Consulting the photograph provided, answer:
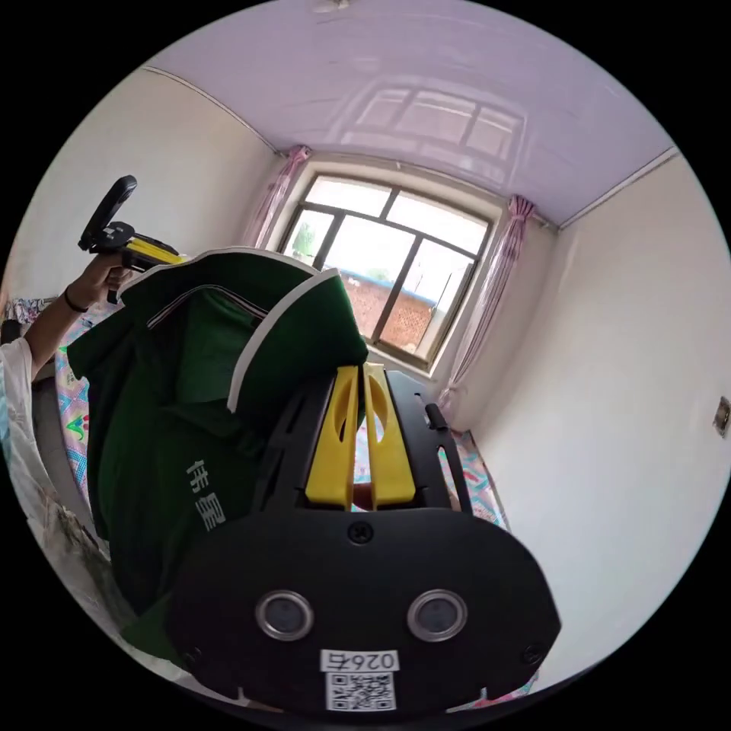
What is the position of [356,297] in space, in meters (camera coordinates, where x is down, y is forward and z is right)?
(-0.815, 2.360, -0.128)

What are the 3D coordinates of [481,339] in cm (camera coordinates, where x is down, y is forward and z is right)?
(-26.7, 180.0, 104.1)

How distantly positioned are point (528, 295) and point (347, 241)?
2023 millimetres

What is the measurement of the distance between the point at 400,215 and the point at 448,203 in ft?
1.83

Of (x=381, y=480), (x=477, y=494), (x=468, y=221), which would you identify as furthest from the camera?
(x=468, y=221)

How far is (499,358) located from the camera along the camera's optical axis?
1.87 meters

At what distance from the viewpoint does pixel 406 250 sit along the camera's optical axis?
2.14 metres

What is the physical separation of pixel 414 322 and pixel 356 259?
0.98 m

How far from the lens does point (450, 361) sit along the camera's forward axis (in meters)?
2.07

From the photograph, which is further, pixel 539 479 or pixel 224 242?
pixel 224 242

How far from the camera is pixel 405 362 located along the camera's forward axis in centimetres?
231.3

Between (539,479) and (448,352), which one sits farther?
(448,352)

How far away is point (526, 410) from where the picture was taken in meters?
1.32

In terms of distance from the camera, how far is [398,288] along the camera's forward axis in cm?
224.6

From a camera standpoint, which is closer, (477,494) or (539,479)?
(539,479)

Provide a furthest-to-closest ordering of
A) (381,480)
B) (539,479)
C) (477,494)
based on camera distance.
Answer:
(477,494) > (539,479) > (381,480)

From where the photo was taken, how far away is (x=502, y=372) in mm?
1898

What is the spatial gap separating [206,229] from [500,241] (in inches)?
121.95

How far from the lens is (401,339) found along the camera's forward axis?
238.5cm

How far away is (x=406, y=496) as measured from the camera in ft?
0.19

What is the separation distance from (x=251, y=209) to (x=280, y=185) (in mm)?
495

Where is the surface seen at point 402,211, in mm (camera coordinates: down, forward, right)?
(-1780, 2029, 389)

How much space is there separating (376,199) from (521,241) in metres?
1.65
